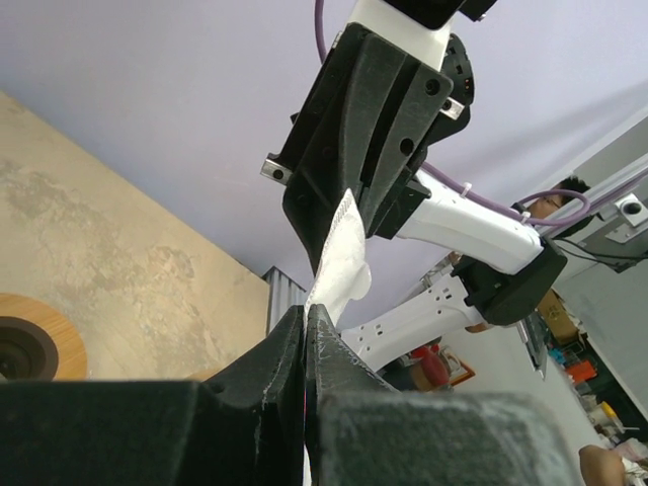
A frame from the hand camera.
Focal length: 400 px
1. Please give distance of the surface at x=271, y=147 from the surface at x=318, y=256.
[A] 83.2 centimeters
[B] 123.2 centimeters
[C] 56.2 centimeters
[C] 56.2 centimeters
2. what depth is the surface at x=271, y=147 at
[A] 70.6 centimeters
[B] 140.4 centimeters
[A] 70.6 centimeters
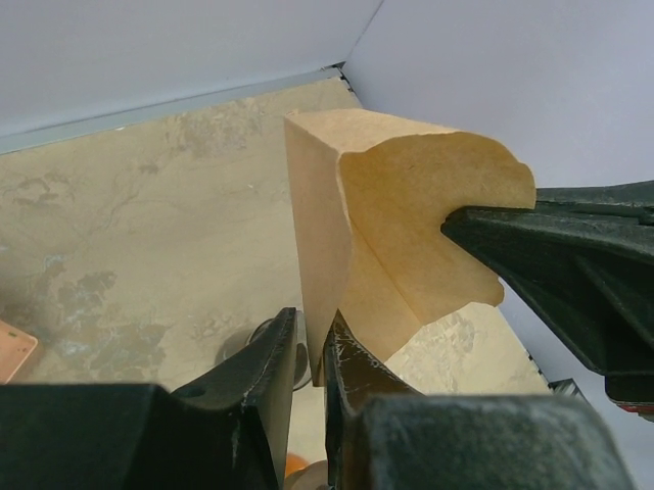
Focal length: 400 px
3. Please give distance of the surface at x=435, y=289 from the surface at x=72, y=227.
[A] 147.2 centimeters
[B] 82.4 centimeters
[C] 46.1 centimeters
[C] 46.1 centimeters
4. what depth is the surface at x=435, y=289 at
[A] 14.9 centimeters
[B] 26.7 centimeters
[A] 14.9 centimeters
